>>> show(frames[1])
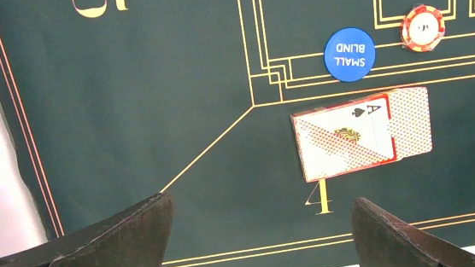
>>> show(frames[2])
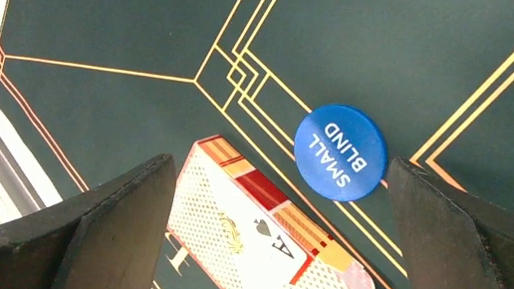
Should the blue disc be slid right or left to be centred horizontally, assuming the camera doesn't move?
left
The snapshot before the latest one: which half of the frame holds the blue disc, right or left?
right
